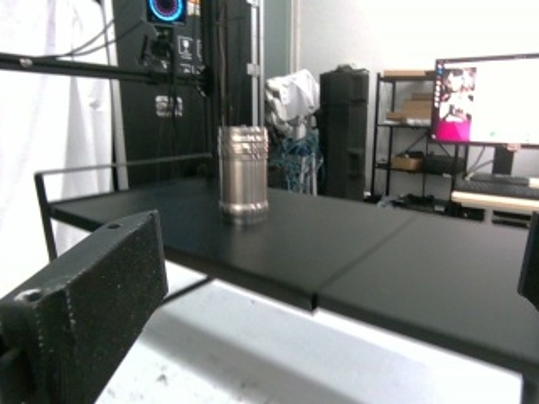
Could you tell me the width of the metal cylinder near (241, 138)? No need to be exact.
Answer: 4 cm.
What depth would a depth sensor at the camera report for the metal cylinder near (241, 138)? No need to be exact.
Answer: 29 cm.
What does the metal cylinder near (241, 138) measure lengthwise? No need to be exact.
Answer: 8 cm.
